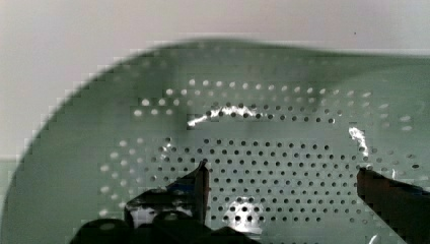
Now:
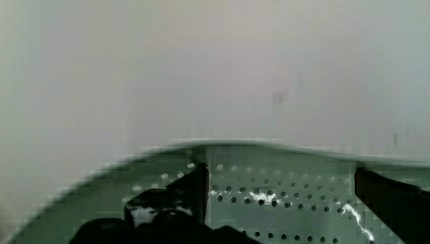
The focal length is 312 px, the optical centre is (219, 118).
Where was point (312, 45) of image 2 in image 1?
out of view
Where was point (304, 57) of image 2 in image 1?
out of view
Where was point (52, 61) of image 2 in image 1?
out of view
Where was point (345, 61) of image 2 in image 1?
out of view
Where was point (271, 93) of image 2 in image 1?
out of view
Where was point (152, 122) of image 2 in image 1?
out of view
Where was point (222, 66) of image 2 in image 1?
out of view
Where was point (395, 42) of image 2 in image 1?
out of view
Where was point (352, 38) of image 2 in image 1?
out of view
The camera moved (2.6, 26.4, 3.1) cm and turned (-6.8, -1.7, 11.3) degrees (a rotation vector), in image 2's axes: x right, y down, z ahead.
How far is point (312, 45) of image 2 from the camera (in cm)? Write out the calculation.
Same point in image 1: out of view, so can't triangulate
Estimated depth ≈ 17.2 cm
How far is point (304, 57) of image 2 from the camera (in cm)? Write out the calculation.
Same point in image 1: out of view, so can't triangulate
Estimated depth ≈ 17.2 cm
